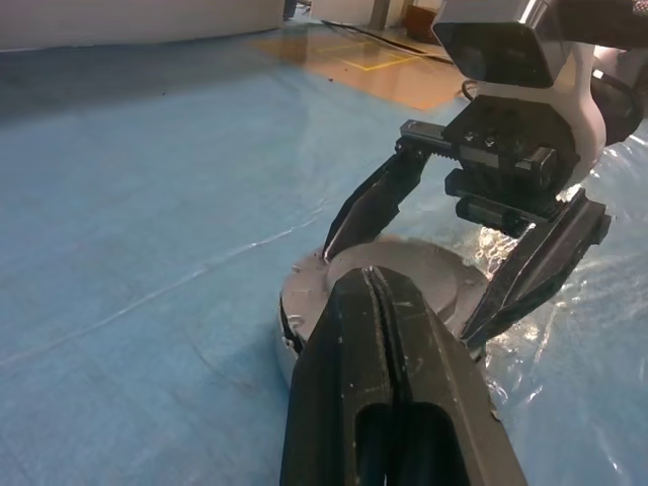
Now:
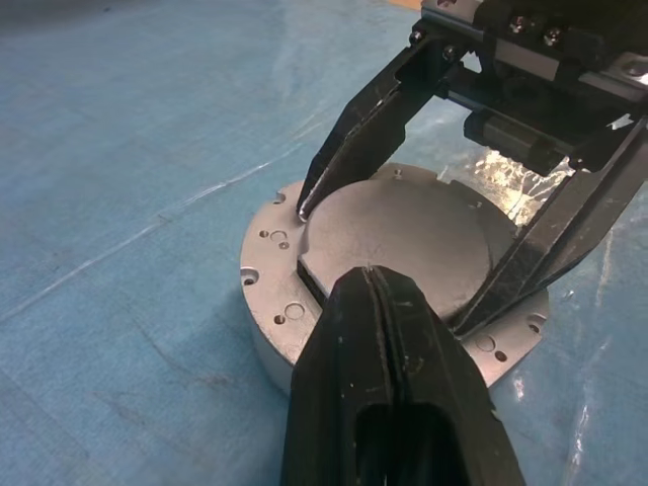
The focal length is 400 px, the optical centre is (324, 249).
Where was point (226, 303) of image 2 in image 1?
[254, 331]
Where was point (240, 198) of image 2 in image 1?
[268, 256]
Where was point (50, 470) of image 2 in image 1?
[128, 432]
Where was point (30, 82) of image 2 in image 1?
[109, 150]
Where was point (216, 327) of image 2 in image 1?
[246, 348]
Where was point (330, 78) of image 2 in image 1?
[344, 166]
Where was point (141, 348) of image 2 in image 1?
[192, 358]
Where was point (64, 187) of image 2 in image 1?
[135, 235]
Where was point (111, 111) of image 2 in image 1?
[171, 179]
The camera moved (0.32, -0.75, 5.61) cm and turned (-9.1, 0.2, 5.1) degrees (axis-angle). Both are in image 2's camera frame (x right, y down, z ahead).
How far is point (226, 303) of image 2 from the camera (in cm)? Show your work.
In image 1: (254, 331)
Lens distortion: small
With the camera's turn undone = (254, 331) rotated by (9.1, -0.2, -5.1) degrees = (259, 272)
Shift in x = 259 - 226 = 33 px
Pixels from centre = 259 - 324 = -65 px
Depth = (focal length * move right - pixels from centre * move ahead) / shift = (400 * 0.32 - (-65) * 5.61) / 33 = (128 - (-364.65)) / 33 = 492.65 / 33 = 14.9 cm
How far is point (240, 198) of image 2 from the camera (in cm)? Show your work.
In image 1: (268, 256)
Lens distortion: small
With the camera's turn undone = (268, 256) rotated by (9.1, -0.2, -5.1) degrees = (264, 197)
Shift in x = 264 - 240 = 24 px
Pixels from centre = 264 - 324 = -60 px
Depth = (focal length * move right - pixels from centre * move ahead) / shift = (400 * 0.32 - (-60) * 5.61) / 24 = (128 - (-336.6)) / 24 = 464.6 / 24 = 19.4 cm
